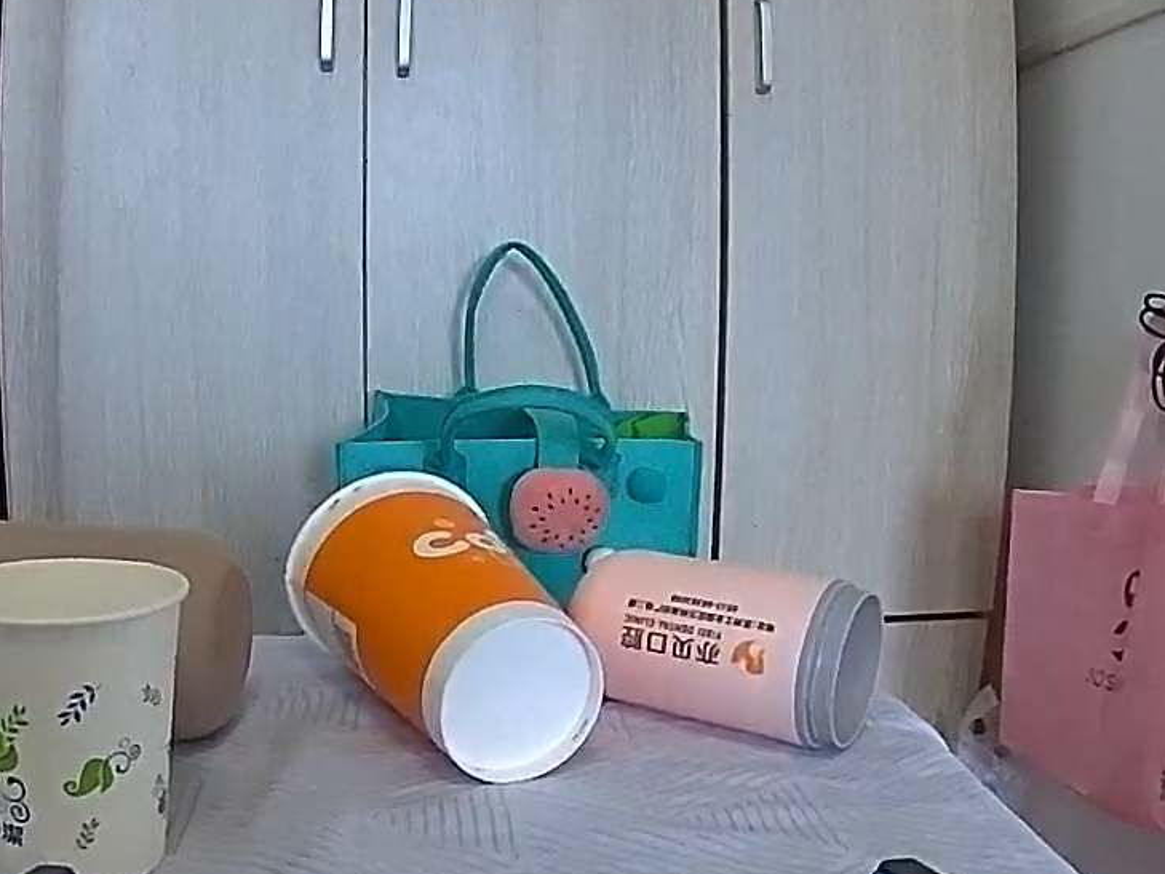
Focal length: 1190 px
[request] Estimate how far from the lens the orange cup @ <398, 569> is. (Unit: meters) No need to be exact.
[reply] 0.42 meters
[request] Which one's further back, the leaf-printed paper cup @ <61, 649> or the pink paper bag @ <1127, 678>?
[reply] the pink paper bag
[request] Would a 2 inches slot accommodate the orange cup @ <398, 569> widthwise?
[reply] no
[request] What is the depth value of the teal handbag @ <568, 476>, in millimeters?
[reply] 933 millimeters
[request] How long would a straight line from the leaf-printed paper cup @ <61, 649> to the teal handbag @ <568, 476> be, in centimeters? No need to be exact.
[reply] 68 centimeters
